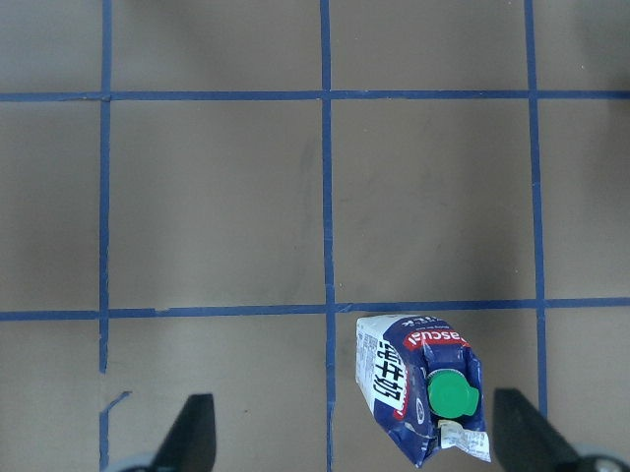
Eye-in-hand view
point (468, 288) depth value: 514 mm
point (517, 258) depth value: 517 mm
point (49, 233) depth value: 494 mm
point (145, 157) depth value: 501 mm
point (203, 303) depth value: 500 mm
point (376, 95) depth value: 515 mm
